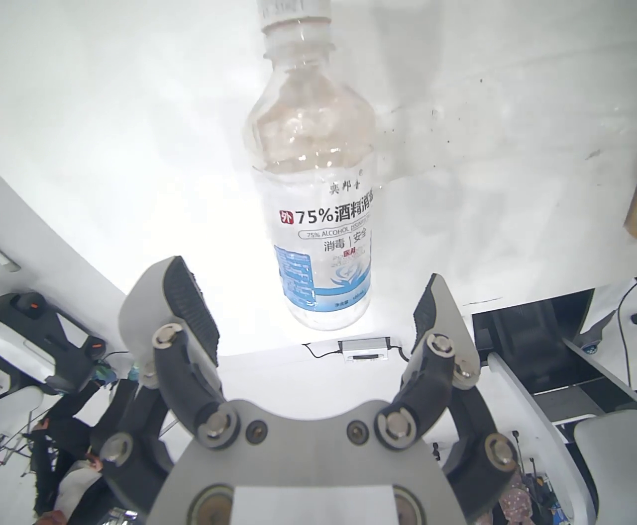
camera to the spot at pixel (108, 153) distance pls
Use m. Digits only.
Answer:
0.159
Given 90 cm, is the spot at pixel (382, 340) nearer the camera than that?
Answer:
no
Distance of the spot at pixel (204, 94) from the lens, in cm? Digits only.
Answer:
13.5
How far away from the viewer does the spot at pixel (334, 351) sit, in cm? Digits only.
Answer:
140.1
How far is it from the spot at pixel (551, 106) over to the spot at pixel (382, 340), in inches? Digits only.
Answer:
50.9
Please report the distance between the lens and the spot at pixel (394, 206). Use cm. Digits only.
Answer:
17.4
